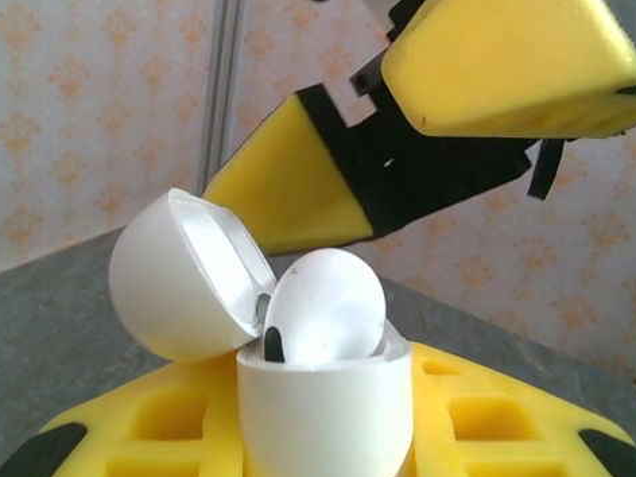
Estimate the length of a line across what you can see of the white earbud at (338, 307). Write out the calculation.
True size ~ 1.4 cm
Opposite edges: (268, 307), (384, 307)
Apparent size = 384 - 268 = 116 px
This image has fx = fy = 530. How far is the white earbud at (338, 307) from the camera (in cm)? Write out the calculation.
Depth = focal length * true size / apparent size = 530 * 1.4 / 116 = 6.4 cm
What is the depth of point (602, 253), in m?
0.677
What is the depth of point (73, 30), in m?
0.650
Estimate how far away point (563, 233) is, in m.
0.695
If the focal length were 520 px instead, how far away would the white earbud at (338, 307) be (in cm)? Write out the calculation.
Depth = focal length * true size / apparent size = 520 * 1.4 / 116 = 6.3 cm
